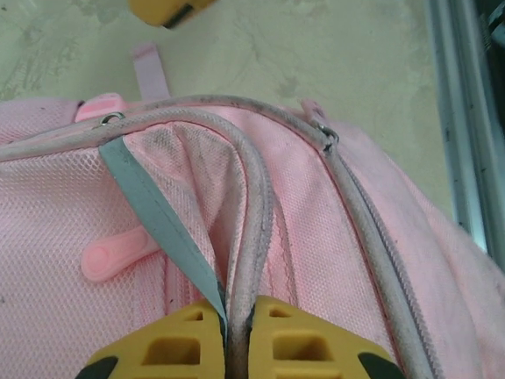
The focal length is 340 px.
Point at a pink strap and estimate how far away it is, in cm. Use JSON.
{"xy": [150, 74], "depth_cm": 32.1}
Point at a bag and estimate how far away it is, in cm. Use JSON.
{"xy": [359, 251], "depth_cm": 10.9}
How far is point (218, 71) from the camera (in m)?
0.314
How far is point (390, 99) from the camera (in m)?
0.282
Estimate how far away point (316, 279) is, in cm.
10.4
